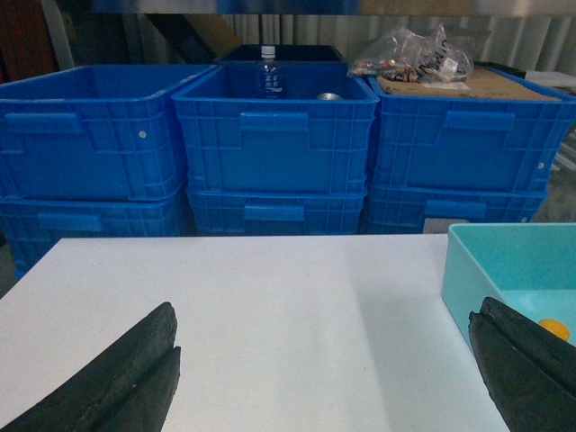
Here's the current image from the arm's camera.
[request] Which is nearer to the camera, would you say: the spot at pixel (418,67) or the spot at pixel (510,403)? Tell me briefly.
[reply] The closer one is the spot at pixel (510,403).
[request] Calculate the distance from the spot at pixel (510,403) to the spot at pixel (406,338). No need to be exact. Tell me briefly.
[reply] About 34 centimetres apart.
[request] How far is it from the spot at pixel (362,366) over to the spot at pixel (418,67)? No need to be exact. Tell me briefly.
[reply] They're about 63 centimetres apart.
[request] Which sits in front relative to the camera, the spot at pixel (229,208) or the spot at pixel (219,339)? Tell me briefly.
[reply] the spot at pixel (219,339)
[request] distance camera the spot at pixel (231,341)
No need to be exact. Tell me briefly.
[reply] The camera is 41 centimetres from the spot at pixel (231,341).
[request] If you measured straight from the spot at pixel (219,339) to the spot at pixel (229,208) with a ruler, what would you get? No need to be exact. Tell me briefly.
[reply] Looks like 27 centimetres.
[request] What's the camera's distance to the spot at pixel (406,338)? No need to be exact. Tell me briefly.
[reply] Depth: 41 centimetres.
